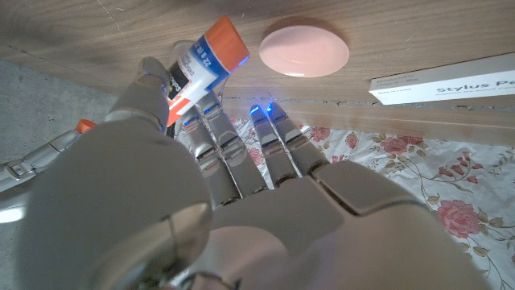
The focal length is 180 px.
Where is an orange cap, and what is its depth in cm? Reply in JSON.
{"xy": [222, 36], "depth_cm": 11.0}
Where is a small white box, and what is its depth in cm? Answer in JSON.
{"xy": [440, 87], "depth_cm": 20.2}
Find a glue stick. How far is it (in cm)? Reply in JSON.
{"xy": [215, 55], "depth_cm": 11.2}
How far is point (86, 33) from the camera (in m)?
0.271
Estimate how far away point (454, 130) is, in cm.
38.9
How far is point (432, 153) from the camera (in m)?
0.476
